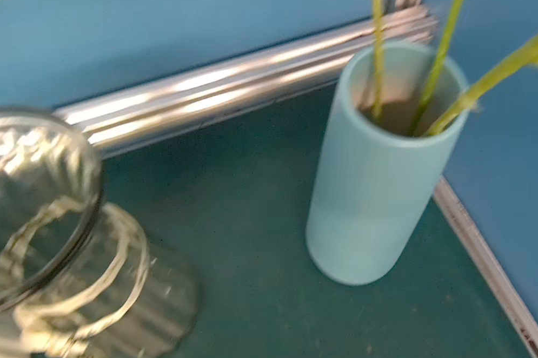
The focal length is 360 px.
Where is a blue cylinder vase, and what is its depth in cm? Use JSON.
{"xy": [378, 174], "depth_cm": 20.5}
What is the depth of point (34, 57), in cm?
30.4
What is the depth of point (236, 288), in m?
0.364
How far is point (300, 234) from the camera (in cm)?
39.1
